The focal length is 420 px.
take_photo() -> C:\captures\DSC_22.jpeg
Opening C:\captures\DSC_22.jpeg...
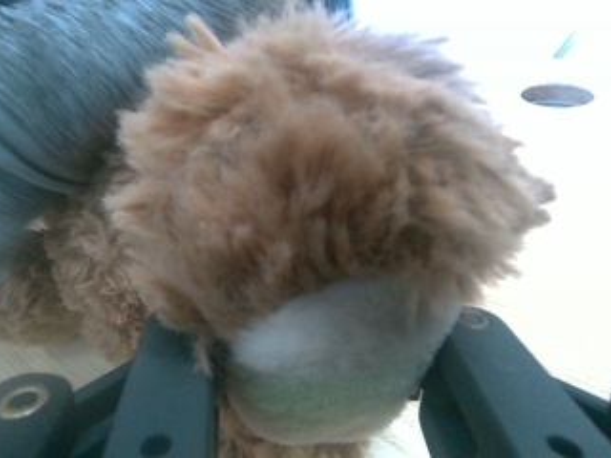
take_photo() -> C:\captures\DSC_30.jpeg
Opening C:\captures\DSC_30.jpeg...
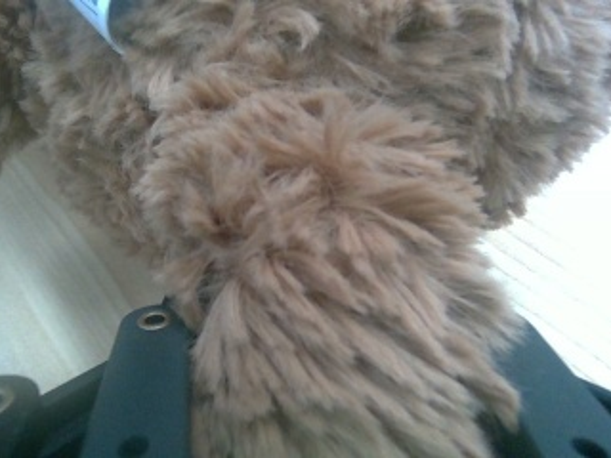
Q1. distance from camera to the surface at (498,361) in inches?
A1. 2.6

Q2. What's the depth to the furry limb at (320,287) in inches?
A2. 2.6

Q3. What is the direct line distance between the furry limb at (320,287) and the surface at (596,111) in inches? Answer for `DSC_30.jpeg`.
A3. 2.5

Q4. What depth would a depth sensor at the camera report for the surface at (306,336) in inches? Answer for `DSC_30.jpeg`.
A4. 2.4

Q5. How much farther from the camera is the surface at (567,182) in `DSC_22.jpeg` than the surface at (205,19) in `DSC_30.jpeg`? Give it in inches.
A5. 7.4

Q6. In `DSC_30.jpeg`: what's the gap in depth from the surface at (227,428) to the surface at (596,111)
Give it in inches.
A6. 0.9

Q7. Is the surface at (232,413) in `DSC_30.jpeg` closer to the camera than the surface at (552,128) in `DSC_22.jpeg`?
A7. yes

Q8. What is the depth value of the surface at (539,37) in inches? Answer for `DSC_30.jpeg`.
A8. 3.1

